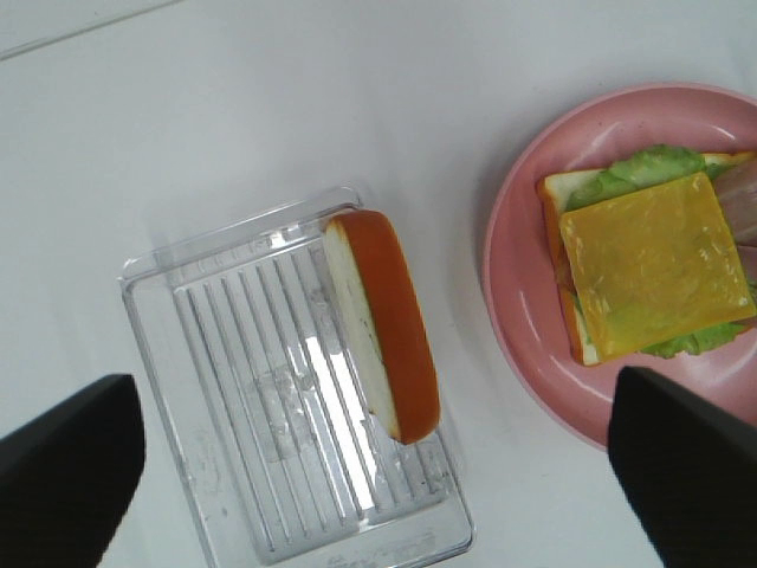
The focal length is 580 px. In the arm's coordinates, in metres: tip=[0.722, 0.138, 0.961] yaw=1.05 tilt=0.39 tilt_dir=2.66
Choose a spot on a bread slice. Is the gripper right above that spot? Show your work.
Bread slice: pixel (374, 290)
Spot straight below the gripper: (375, 352)
Gap right in the image ~ 0.000 m
Gap up in the image ~ 0.023 m
Image right, in the arm's axes = (cos(yaw), sin(yaw)) = (cos(1.05), sin(1.05)) = (0.498, 0.867)
Image up, in the arm's axes = (-sin(yaw), cos(yaw)) = (-0.867, 0.498)
Move = gap right * image right + gap up * image up = 0.000 * (0.498, 0.867) + 0.023 * (-0.867, 0.498) = (-0.020, 0.011) m
Target = tip + move = (0.722, 0.138) + (-0.020, 0.011) = (0.702, 0.149) m
Distance to move = sqrt((-0.020)**2 + 0.011**2) = 0.023 m
Lined up (within 0.02 m)? 0.023 >= 0.02, so no
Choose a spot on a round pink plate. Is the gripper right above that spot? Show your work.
Round pink plate: pixel (700, 117)
Spot straight below the gripper: (375, 352)
Gap right in the image ~ 0.184 m
Gap up in the image ~ 0.121 m
Image right, in the arm's axes = (cos(yaw), sin(yaw)) = (cos(1.05), sin(1.05)) = (0.498, 0.867)
Image up, in the arm's axes = (-sin(yaw), cos(yaw)) = (-0.867, 0.498)
Move = gap right * image right + gap up * image up = 0.184 * (0.498, 0.867) + 0.121 * (-0.867, 0.498) = (-0.013, 0.220) m
Target = tip + move = (0.722, 0.138) + (-0.013, 0.220) = (0.709, 0.358) m
Distance to move = sqrt((-0.013)**2 + 0.220**2) = 0.220 m
Lined up (within 0.02 m)? 0.220 >= 0.02, so no
